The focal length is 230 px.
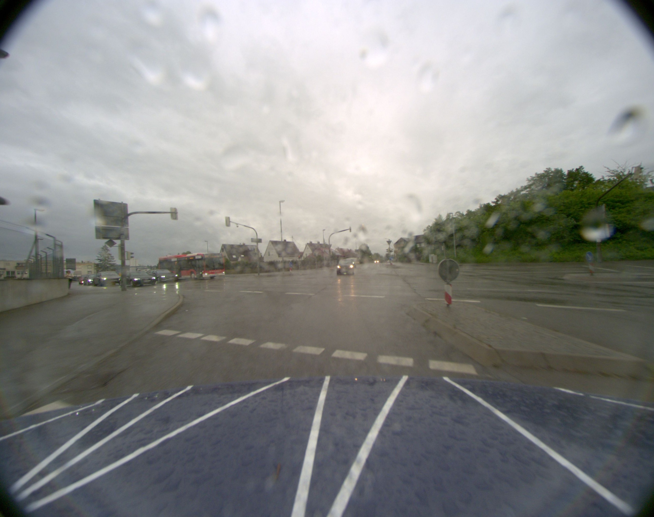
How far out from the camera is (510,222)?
31529mm

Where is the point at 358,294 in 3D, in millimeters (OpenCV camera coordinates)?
(1334, 1468, 10068)

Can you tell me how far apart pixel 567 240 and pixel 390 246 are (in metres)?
19.7

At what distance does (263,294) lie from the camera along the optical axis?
11.4 m

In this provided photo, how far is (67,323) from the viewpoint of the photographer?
642cm

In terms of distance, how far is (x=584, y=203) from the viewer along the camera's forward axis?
2709 cm

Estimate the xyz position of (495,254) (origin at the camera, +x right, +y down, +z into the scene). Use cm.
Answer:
(2300, -86, 3164)

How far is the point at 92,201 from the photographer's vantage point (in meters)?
15.1

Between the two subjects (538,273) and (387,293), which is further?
(538,273)

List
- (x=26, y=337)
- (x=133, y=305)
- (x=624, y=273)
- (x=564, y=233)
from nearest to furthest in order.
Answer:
(x=26, y=337)
(x=133, y=305)
(x=624, y=273)
(x=564, y=233)

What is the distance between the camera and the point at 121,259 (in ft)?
52.0

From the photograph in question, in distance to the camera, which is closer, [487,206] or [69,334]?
[69,334]

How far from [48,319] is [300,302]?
7533mm

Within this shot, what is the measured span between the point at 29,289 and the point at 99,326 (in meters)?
5.97

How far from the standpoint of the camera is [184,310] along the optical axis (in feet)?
26.9

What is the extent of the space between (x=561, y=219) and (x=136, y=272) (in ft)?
150

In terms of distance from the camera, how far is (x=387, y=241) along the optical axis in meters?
35.8

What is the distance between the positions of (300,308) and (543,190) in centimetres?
4549

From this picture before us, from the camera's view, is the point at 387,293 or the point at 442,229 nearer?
the point at 387,293

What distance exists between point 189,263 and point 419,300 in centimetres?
2937

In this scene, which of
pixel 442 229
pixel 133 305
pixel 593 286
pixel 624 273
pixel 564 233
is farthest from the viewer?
pixel 442 229

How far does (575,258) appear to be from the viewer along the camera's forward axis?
23426mm

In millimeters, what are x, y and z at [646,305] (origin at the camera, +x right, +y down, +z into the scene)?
(9194, 1282, 6642)
